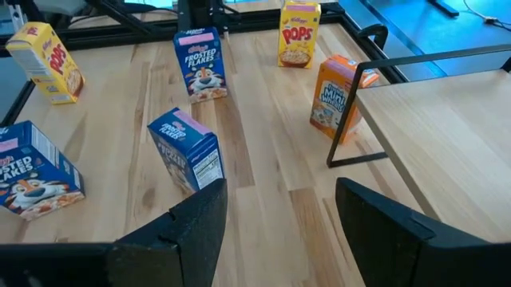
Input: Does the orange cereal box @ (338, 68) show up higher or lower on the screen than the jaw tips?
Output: Higher
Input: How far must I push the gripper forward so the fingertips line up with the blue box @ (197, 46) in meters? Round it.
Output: About 0.35 metres
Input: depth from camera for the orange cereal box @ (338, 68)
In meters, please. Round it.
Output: About 0.36 metres
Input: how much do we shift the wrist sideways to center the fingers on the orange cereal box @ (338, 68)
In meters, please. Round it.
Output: 0.10 metres right
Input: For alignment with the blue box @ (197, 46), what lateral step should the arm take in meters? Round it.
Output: 0.11 metres left
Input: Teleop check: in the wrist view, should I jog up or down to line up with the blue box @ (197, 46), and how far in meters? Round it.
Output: 0.06 metres up
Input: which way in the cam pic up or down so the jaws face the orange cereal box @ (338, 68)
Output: Up
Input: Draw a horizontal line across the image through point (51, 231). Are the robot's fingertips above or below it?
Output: Above
